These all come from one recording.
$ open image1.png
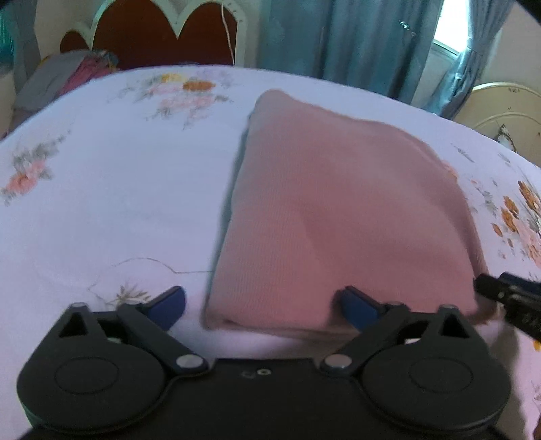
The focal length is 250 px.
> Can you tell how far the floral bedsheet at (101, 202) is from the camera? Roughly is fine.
18 cm.
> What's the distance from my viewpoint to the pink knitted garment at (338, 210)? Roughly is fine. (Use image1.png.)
16 cm.
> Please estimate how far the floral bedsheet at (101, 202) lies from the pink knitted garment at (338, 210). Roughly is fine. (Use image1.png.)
19 cm.
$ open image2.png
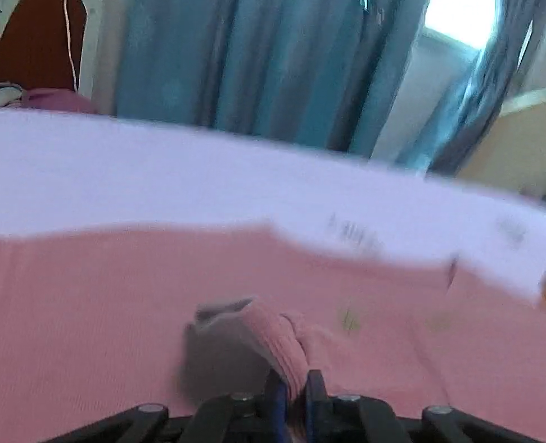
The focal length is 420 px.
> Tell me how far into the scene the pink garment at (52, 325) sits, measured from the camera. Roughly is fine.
20 cm.
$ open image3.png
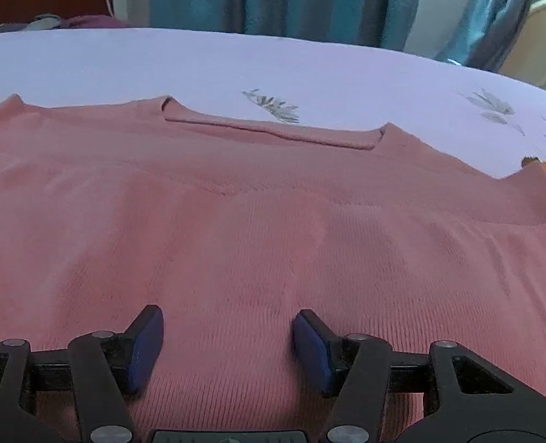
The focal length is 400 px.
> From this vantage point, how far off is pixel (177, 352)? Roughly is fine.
12 cm.
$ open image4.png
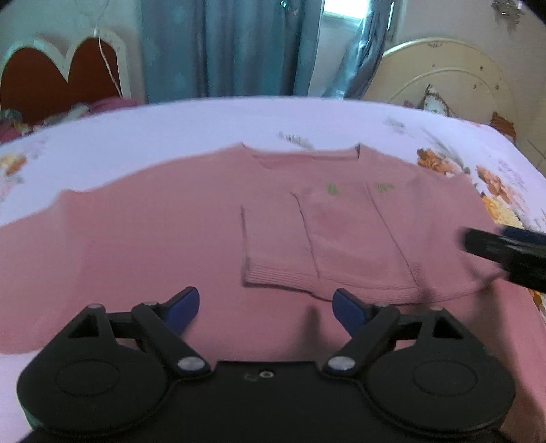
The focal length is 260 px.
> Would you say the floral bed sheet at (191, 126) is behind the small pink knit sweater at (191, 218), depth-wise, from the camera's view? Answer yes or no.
Yes.
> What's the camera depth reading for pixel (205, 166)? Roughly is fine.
28 cm.
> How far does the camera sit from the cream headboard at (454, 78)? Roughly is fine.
107 cm.
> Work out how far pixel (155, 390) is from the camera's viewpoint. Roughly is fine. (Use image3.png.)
11 cm.
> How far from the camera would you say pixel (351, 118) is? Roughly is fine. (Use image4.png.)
42 cm.
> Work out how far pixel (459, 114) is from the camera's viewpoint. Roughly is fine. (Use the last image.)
126 cm.
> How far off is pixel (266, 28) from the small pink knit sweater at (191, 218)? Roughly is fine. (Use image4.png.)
115 cm.
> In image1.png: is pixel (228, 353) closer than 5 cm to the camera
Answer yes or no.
No.
